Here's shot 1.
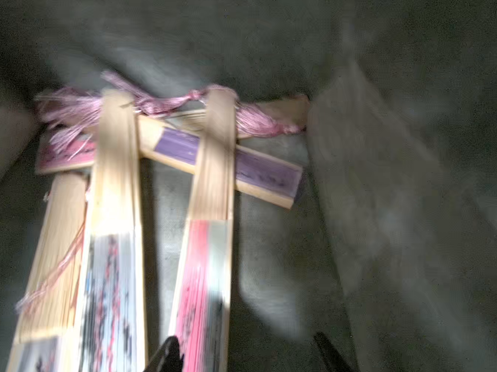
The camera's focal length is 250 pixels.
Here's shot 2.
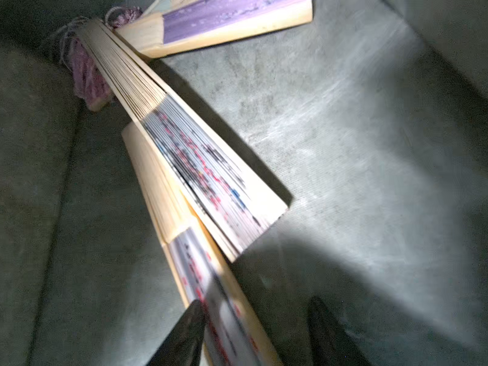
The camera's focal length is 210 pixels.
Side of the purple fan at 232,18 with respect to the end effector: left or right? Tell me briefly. Left, as far as I can tell.
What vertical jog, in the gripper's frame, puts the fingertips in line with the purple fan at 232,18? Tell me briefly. About 11.8 centimeters up.
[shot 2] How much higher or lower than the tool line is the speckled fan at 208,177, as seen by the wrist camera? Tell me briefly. 4.6 centimeters up in the wrist view.
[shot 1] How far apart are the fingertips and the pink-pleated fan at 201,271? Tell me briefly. The gap is 6.7 centimeters.
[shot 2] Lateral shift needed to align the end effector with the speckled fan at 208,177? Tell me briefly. I'd say 2.2 centimeters to the left.
